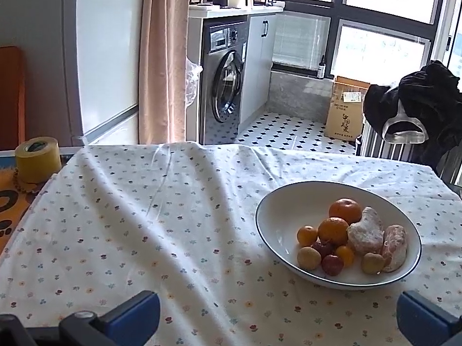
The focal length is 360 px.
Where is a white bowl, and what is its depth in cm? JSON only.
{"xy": [290, 207], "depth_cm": 48.4}
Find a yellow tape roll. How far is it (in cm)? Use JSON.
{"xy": [37, 159], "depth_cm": 47.9}
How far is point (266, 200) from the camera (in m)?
0.462
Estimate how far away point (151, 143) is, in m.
1.363
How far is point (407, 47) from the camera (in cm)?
263.3
